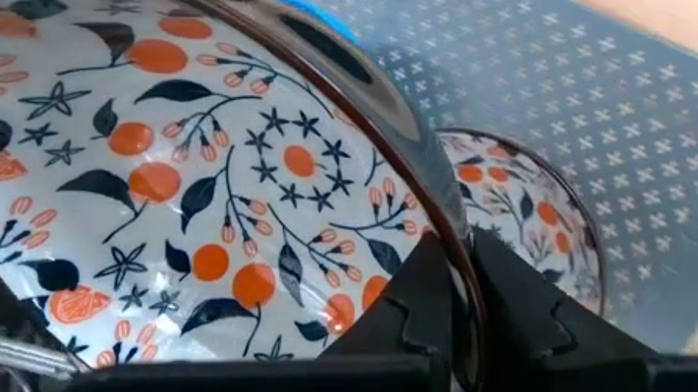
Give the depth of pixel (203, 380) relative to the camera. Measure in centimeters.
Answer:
3.7 cm.
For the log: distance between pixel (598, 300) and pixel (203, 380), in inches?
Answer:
8.4 in.
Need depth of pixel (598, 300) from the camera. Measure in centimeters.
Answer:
21.1 cm.
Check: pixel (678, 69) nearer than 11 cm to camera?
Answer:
Nope.
